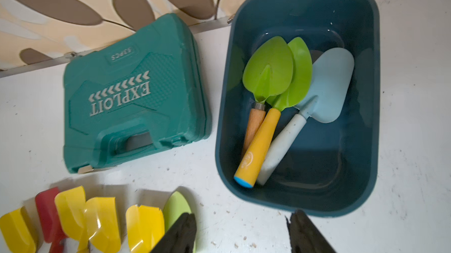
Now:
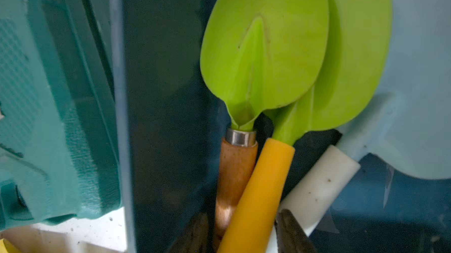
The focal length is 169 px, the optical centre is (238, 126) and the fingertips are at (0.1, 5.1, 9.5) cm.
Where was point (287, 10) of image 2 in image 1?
[278, 64]
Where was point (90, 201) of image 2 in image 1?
[192, 127]
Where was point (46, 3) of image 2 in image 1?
[187, 51]
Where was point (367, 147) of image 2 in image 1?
[308, 113]
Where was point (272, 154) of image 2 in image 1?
[271, 112]
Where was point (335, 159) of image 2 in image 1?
[297, 117]
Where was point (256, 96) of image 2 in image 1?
[266, 92]
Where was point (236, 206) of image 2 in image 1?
[256, 133]
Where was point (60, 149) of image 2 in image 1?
[183, 104]
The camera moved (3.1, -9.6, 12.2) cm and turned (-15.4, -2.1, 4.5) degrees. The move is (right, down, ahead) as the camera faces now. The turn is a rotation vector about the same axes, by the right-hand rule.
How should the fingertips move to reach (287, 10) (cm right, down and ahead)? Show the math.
Match in image 1: (278, 64)
Lens distortion: small, but non-square pixels can throw off triangulation
Estimated depth ≈ 8.4 cm
Right of the camera ≈ 2.4 cm
Down from the camera ≈ -5.4 cm
From the fingertips = (right, down, depth) - fingertips = (2.4, -5.4, 8.4) - (0.1, 5.1, 9.5) = (2.3, -10.5, -1.1) cm
Between the fingers? no
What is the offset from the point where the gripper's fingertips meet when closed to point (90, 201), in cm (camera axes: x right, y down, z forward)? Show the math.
Match in image 1: (192, 127)
Lens distortion: small
Without the rotation = (192, 127) rotated by (15.4, 2.1, -4.5) degrees = (196, 84)
Parallax in y = 84 - 201 = -117 px
Pixels from centre = 84 - 126 = -42 px
Depth = (focal length * move down - pixels from centre * move ahead) / parallax = (169 * (-9.6) - (-42) * 12.2) / (-117) = (-1622.4 - (-512.4)) / (-117) = -1110 / (-117) = 9.5 cm
Right of the camera ≈ -8.3 cm
Down from the camera ≈ 3.9 cm
From the fingertips = (right, down, depth) - fingertips = (-8.3, 3.9, 9.5) - (0.1, 5.1, 9.5) = (-8.4, -1.2, 0.0) cm
Between the fingers? no
